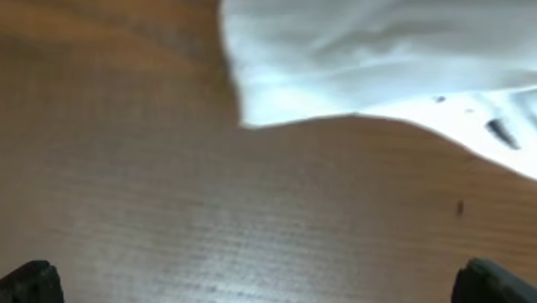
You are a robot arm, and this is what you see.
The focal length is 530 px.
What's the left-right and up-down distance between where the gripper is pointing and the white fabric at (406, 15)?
right: 52 mm / up: 17 mm

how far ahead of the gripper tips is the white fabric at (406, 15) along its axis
about 111 mm

